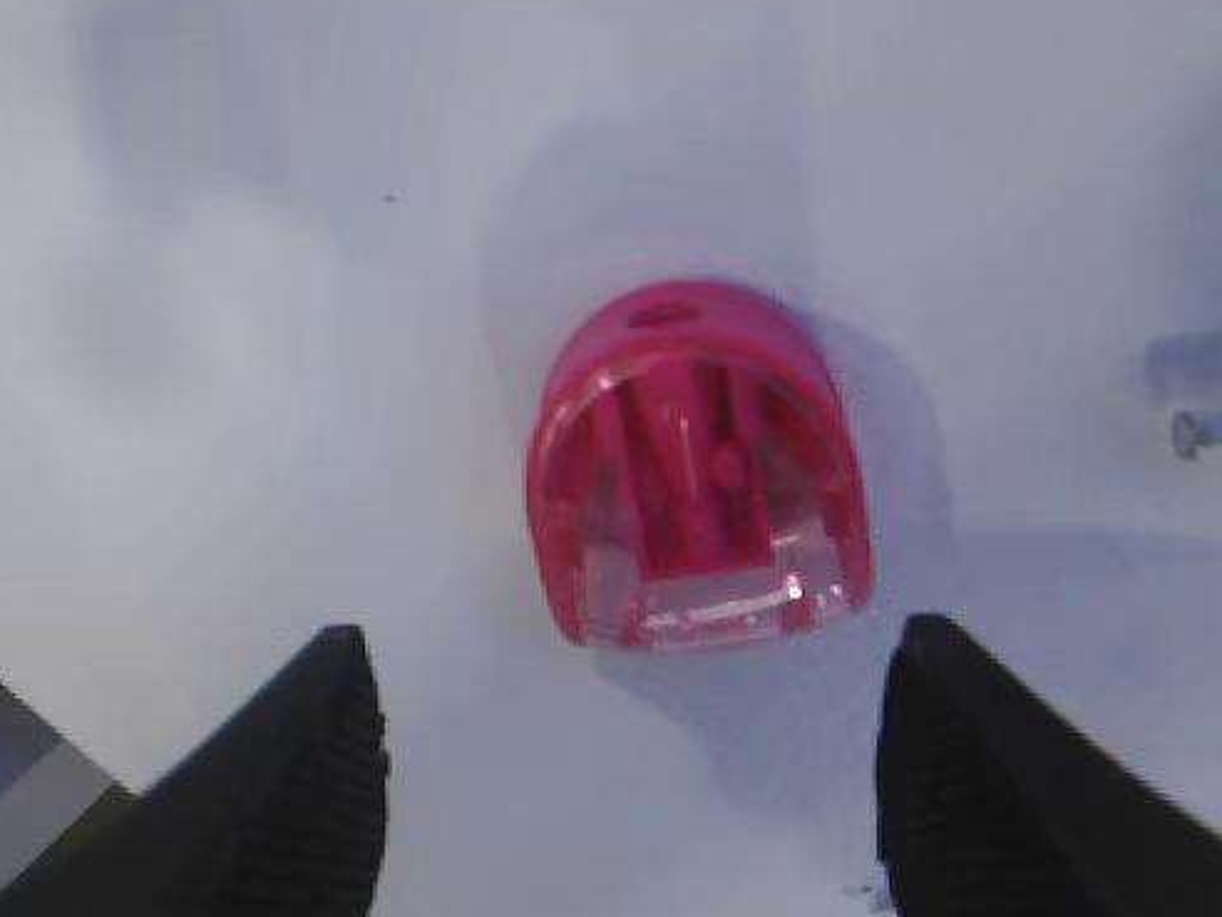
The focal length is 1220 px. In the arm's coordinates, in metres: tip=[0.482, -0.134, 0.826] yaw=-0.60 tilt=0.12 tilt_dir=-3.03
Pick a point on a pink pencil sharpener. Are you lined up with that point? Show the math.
Pink pencil sharpener: pixel (696, 495)
Spot straight below the gripper: (629, 569)
Gap right in the image ≈ 0.007 m
Gap up in the image ≈ 0.009 m
Image right, in the arm's axes = (cos(yaw), sin(yaw)) = (cos(-0.60), sin(-0.60)) = (0.825, -0.565)
Image up, in the arm's axes = (-sin(yaw), cos(yaw)) = (0.565, 0.825)
Move = gap right × image right + gap up × image up = 0.007 × (0.825, -0.565) + 0.009 × (0.565, 0.825) = (0.011, 0.003) m
Goal = tip + move = (0.482, -0.134) + (0.011, 0.003) = (0.493, -0.131) m
Length of the move = √(0.011² + 0.003²) = 0.011 m
Lined up (within 0.02 m)? 0.011 < 0.02, so yes
